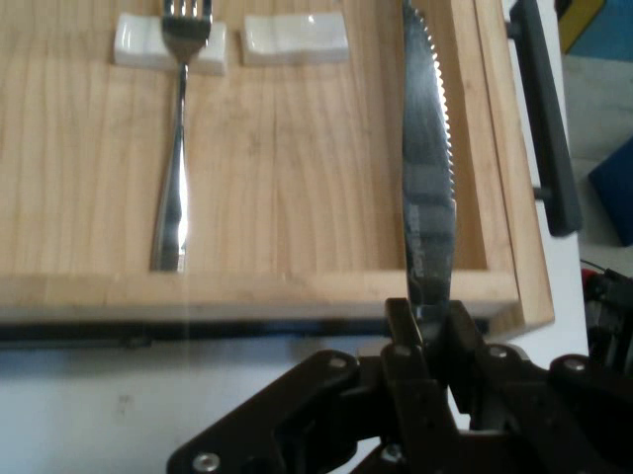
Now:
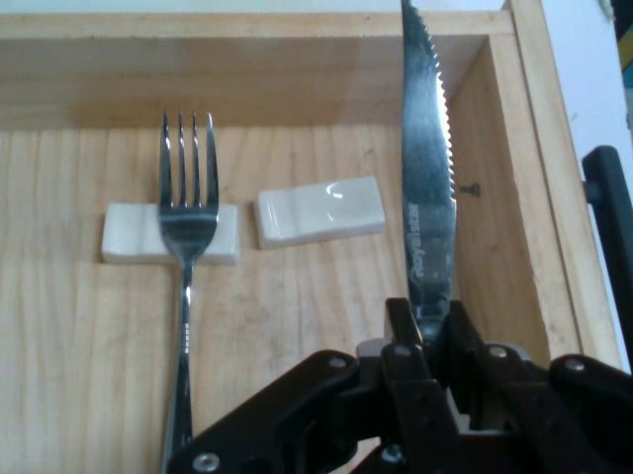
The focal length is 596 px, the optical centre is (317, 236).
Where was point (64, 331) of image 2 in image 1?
[80, 112]
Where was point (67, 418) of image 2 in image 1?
[81, 175]
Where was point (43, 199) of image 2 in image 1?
[64, 14]
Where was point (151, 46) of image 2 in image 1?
out of view
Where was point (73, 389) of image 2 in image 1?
[86, 155]
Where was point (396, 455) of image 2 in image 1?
on the gripper
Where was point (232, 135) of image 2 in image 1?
out of view
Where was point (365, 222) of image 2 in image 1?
[332, 47]
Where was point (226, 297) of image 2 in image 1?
[215, 99]
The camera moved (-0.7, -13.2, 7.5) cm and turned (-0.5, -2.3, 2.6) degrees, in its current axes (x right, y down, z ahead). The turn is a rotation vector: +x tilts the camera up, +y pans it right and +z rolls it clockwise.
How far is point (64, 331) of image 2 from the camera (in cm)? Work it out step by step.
Match in image 1: (80, 112)
Lens distortion: small
Without the rotation = (80, 112) rotated by (0.5, 2.3, -2.6) degrees = (102, 119)
Disparity in y = 119 - 331 = -212 px
Pixels from centre = 119 - 236 = -117 px
Depth = (focal length * move down - pixels from centre * move ahead) / disparity = (596 * (-13.2) - (-117) * 7.5) / (-212) = (-7867.2 - (-877.5)) / (-212) = -6989.7 / (-212) = 33.0 cm
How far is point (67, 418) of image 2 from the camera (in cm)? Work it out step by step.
Match in image 1: (81, 175)
Lens distortion: small
Without the rotation = (81, 175) rotated by (0.5, 2.3, -2.6) degrees = (105, 181)
Disparity in y = 181 - 418 = -237 px
Pixels from centre = 181 - 236 = -55 px
Depth = (focal length * move down - pixels from centre * move ahead) / disparity = (596 * (-13.2) - (-55) * 7.5) / (-237) = (-7867.2 - (-412.5)) / (-237) = -7454.7 / (-237) = 31.5 cm
